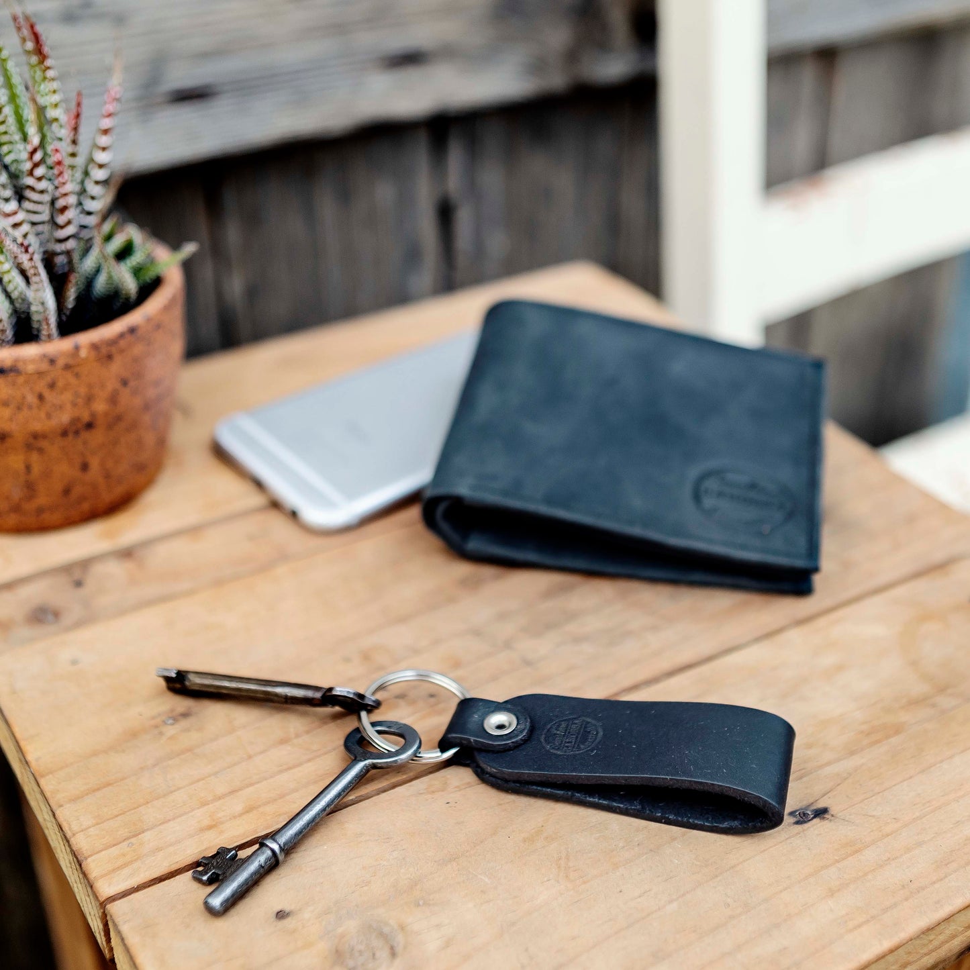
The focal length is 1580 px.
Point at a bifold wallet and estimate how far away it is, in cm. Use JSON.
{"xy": [632, 452], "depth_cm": 44.9}
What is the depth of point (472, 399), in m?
0.462
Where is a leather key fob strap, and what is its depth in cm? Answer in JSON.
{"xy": [634, 758], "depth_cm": 36.3}
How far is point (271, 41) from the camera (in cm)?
58.0
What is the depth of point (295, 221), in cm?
64.5
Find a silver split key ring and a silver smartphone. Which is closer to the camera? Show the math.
Silver split key ring: at (401, 679), depth: about 39.6 cm
Silver smartphone: at (353, 435), depth: about 49.7 cm
Comparison: 39.6 < 49.7
Closer: silver split key ring
